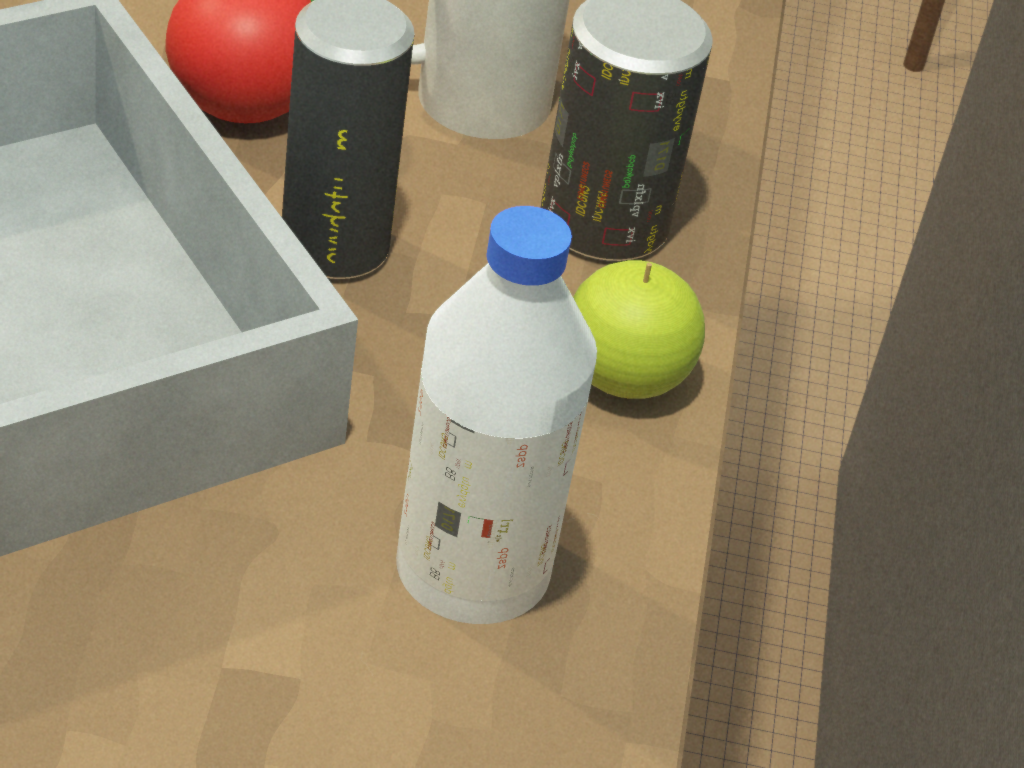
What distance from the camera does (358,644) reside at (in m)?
0.906

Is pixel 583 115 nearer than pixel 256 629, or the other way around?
pixel 256 629

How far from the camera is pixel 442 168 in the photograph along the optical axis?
3.725ft

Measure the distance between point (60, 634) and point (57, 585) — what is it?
2.6 cm

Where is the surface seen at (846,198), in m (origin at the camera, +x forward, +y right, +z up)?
(2.701, 0.407, 0.226)

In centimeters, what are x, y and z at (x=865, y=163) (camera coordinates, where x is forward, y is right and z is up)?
(275.6, 43.9, 27.4)

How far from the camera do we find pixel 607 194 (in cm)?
106.5

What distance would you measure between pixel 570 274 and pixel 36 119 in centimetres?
27.5

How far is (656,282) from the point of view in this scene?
100.0 centimetres

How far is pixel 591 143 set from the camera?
105.0 cm

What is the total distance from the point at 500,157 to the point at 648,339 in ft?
0.650

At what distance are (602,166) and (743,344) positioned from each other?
144.7 centimetres

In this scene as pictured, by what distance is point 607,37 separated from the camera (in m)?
1.024

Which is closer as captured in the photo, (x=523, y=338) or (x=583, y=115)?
(x=523, y=338)

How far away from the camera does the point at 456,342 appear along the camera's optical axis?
0.836 meters

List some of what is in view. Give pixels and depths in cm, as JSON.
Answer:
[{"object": "can", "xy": [625, 123], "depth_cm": 103.5}]

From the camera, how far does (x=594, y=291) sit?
1002 mm

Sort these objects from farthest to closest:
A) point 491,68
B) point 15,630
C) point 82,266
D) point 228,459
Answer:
1. point 491,68
2. point 82,266
3. point 228,459
4. point 15,630
